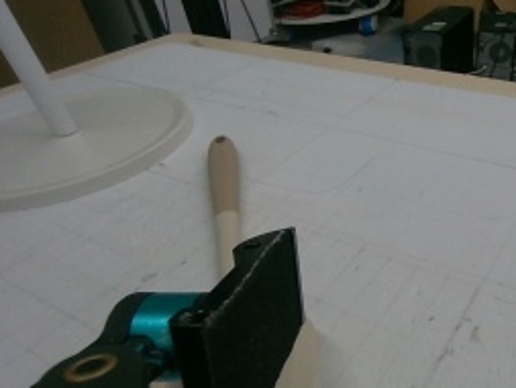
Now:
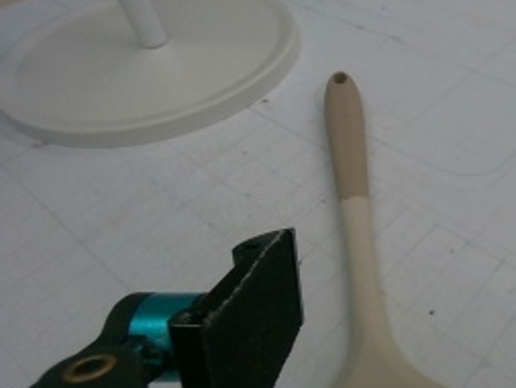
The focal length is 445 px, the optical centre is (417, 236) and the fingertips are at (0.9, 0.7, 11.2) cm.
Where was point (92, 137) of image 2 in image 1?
[8, 202]
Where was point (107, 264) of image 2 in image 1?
[20, 285]
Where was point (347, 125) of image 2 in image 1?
[223, 168]
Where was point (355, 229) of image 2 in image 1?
[224, 234]
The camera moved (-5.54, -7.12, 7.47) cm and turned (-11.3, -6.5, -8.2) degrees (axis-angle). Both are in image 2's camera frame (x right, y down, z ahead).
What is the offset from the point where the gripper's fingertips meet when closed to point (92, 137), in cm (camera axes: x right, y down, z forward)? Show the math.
In image 1: (8, 202)
Lens distortion: small
With the camera's turn undone = (8, 202) rotated by (11.3, 6.5, 8.2) degrees = (91, 66)
Shift in y = 66 - 137 = -71 px
Pixels from centre = 66 - 236 = -170 px
Depth = (focal length * move down - pixels from centre * move ahead) / shift = (445 * (-7.12) - (-170) * 7.47) / (-71) = (-3168.4 - (-1269.9)) / (-71) = -1898.5 / (-71) = 26.7 cm
Right of the camera ≈ -19.7 cm
Down from the camera ≈ -6.0 cm
From the fingertips = (right, down, depth) - fingertips = (-19.7, -6.0, 26.7) - (0.9, 0.7, 11.2) = (-20.6, -6.7, 15.5) cm
Between the fingers? no
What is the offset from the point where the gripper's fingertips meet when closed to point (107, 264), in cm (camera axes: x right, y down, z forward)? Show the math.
In image 1: (20, 285)
Lens distortion: small
With the camera's turn undone = (20, 285) rotated by (11.3, 6.5, 8.2) degrees = (103, 147)
Shift in y = 147 - 264 = -117 px
Pixels from centre = 147 - 236 = -89 px
Depth = (focal length * move down - pixels from centre * move ahead) / shift = (445 * (-7.12) - (-89) * 7.47) / (-117) = (-3168.4 - (-664.83)) / (-117) = -2503.57 / (-117) = 21.4 cm
Right of the camera ≈ -15.1 cm
Down from the camera ≈ 1.4 cm
From the fingertips = (right, down, depth) - fingertips = (-15.1, 1.4, 21.4) - (0.9, 0.7, 11.2) = (-16.0, 0.7, 10.2) cm
Between the fingers? no
